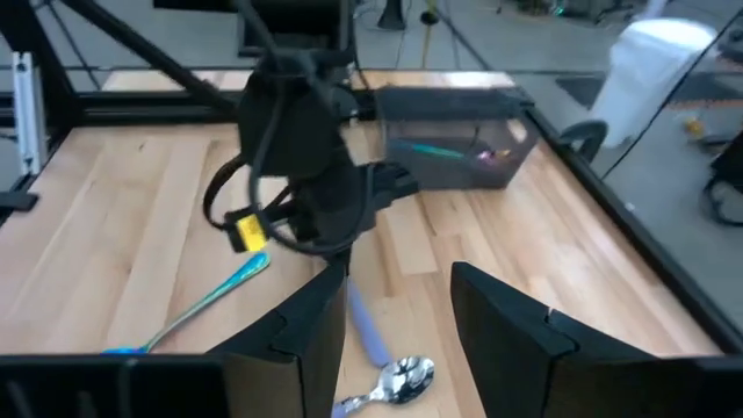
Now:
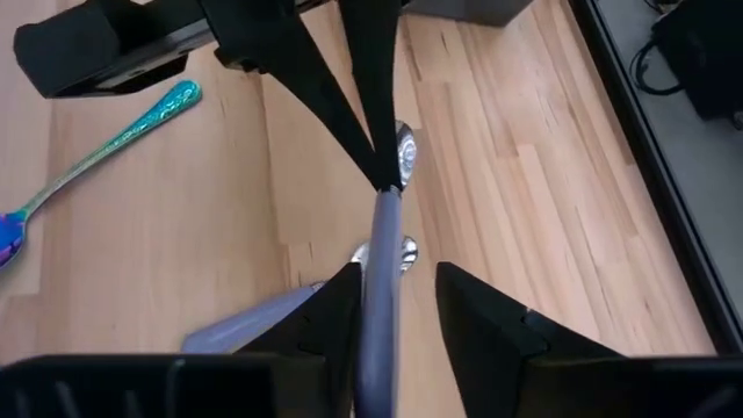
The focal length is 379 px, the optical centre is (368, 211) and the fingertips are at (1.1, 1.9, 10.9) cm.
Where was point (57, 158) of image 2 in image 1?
[173, 309]
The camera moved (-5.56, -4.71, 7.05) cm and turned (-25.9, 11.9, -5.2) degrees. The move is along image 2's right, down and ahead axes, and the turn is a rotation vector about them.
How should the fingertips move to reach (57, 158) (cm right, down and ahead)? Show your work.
Same point in image 1: (173, 309)
Lens distortion: small
Corrected for the turn = (173, 309) rotated by (25.9, -11.9, 5.2) degrees = (59, 111)
Shift in y = 111 - 158 = -47 px
Pixels from centre = 111 - 211 = -100 px
Depth = (focal length * move down - pixels from centre * move ahead) / shift = (379 * (-4.71) - (-100) * 7.05) / (-47) = (-1785.09 - (-705)) / (-47) = -1080.09 / (-47) = 23.0 cm
Right of the camera ≈ -19.1 cm
Down from the camera ≈ -3.2 cm
Offset = (right, down, depth) - fingertips = (-19.1, -3.2, 23.0) - (1.1, 1.9, 10.9) = (-20.2, -5.1, 12.1) cm
Between the fingers? no
